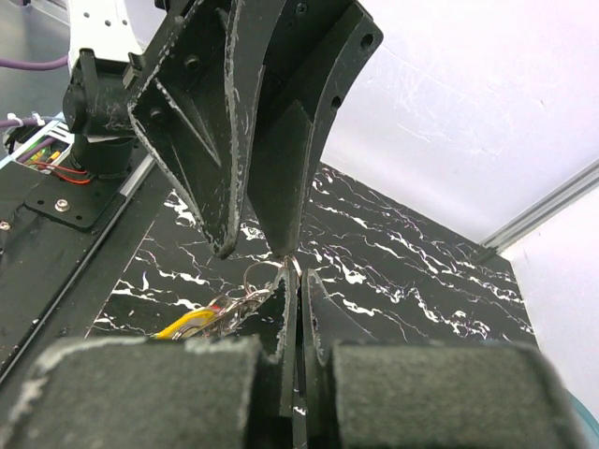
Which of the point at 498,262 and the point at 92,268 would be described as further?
the point at 498,262

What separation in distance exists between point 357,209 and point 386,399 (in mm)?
640

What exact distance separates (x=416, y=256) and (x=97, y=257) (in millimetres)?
507

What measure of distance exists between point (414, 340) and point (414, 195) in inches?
13.75

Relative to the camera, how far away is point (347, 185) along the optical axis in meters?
0.696

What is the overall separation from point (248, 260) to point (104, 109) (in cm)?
23.8

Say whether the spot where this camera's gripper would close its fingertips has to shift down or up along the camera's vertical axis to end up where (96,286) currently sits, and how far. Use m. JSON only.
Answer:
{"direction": "down", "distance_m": 0.041}

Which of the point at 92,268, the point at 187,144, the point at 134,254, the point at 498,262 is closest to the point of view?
the point at 187,144

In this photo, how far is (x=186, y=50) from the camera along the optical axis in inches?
5.76

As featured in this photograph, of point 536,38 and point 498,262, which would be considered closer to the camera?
point 536,38

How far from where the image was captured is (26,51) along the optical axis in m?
0.516

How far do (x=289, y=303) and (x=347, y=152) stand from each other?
26.25 inches

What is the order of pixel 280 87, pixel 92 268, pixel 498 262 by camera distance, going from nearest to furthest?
pixel 280 87 < pixel 92 268 < pixel 498 262

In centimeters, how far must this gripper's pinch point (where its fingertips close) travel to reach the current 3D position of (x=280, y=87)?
9.8

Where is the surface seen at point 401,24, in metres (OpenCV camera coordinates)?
(0.154, -0.321, 0.572)

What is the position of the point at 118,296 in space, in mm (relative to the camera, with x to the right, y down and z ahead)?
(-191, 71, 377)

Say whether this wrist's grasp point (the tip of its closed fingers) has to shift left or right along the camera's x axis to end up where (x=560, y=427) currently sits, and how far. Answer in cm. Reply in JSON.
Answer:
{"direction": "right", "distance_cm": 2.2}

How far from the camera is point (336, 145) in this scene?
73.9cm

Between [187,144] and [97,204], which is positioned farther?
[97,204]

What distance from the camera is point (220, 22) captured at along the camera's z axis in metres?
0.140

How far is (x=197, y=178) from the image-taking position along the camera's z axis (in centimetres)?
15.2

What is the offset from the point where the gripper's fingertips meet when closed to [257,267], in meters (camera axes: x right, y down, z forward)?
(-0.058, 0.033, 0.334)

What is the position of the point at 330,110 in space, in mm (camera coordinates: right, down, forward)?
(14, -58, 180)

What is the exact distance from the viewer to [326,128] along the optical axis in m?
0.181

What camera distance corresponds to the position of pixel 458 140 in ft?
2.279

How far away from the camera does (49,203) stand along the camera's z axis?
392 millimetres

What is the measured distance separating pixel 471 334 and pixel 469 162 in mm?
333
